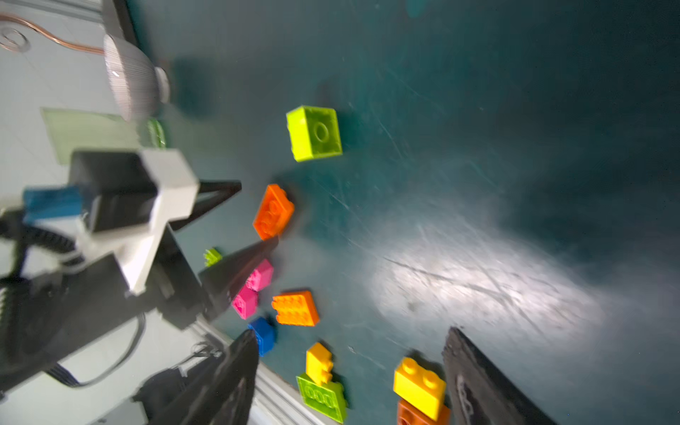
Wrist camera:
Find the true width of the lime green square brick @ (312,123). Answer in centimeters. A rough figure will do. 4 centimeters.
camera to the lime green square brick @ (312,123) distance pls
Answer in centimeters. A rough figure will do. 17 centimeters.
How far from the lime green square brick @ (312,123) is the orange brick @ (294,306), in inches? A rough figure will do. 7 inches.
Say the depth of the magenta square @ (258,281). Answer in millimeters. 289 millimeters.
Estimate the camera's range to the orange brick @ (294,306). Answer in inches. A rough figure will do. 10 inches.
